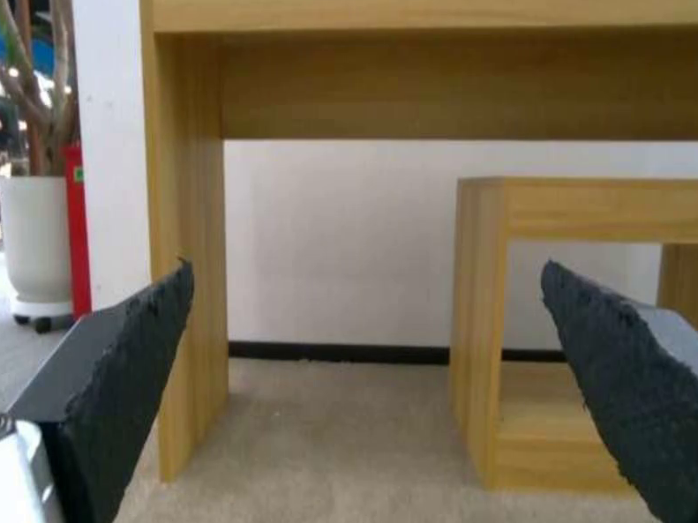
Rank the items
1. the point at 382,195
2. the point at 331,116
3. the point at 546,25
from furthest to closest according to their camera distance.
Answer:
the point at 382,195, the point at 331,116, the point at 546,25

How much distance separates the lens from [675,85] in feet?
3.452

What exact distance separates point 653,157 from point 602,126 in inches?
16.16

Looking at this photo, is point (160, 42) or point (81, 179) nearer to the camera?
point (160, 42)

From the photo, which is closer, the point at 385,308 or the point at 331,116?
the point at 331,116

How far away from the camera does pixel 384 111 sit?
107.8cm

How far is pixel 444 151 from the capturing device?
136.2cm

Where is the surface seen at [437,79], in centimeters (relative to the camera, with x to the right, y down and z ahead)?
(21.3, -33.3, 106.6)

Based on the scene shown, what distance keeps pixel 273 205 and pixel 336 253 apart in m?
0.238

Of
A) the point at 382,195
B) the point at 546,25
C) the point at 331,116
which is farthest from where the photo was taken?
the point at 382,195

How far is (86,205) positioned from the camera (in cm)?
139.8

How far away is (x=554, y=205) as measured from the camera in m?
0.786

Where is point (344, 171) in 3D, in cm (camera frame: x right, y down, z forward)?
(-1.8, -21.4, 137.4)

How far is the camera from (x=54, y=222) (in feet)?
5.176

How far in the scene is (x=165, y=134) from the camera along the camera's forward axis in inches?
31.42

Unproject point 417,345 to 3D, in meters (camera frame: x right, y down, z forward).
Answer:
(0.224, 0.210, 1.416)

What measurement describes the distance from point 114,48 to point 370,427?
1.179 metres

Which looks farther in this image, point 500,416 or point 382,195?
point 382,195

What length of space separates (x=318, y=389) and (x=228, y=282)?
429mm

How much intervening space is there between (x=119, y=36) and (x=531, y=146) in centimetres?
131.9

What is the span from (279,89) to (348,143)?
0.337 meters

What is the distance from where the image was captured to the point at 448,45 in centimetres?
105.2

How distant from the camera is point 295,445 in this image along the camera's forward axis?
95.9 centimetres
